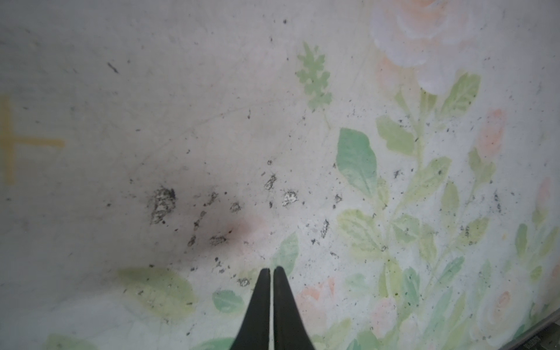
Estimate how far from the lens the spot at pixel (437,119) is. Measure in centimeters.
15.8

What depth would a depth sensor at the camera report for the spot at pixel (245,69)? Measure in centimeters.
10.2

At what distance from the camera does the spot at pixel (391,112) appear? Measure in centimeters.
14.1

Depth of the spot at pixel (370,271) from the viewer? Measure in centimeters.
15.9

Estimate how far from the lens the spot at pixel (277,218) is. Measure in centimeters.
12.2

